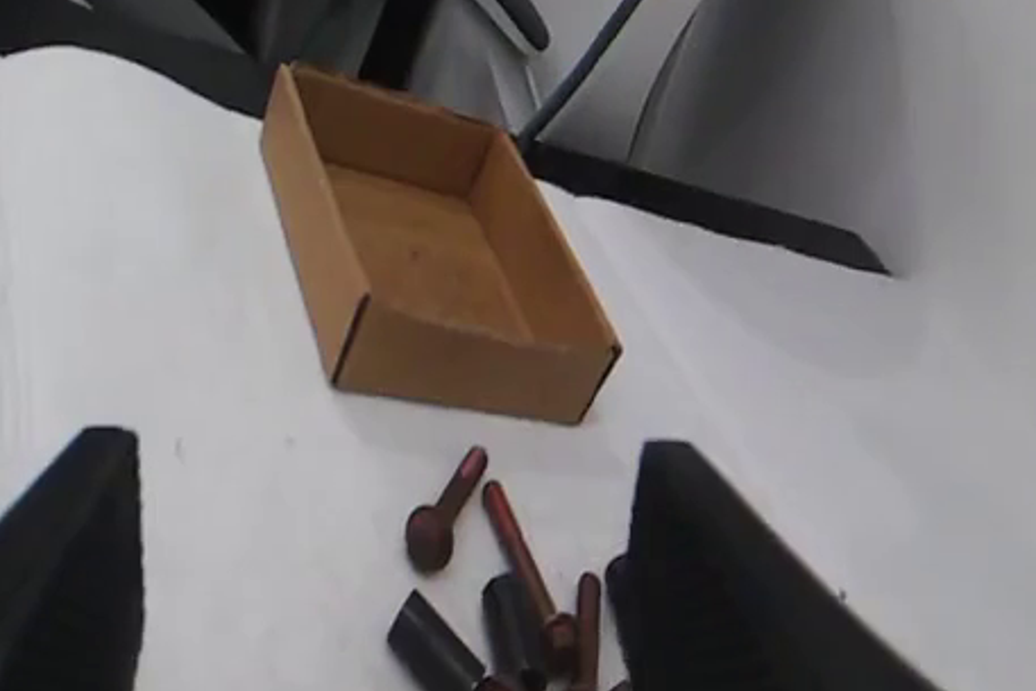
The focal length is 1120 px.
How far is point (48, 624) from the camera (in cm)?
8.9
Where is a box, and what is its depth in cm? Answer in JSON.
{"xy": [413, 216], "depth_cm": 49.4}
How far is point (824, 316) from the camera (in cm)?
59.1
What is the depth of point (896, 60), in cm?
71.6
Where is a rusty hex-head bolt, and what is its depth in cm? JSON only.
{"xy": [561, 630], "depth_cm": 32.2}
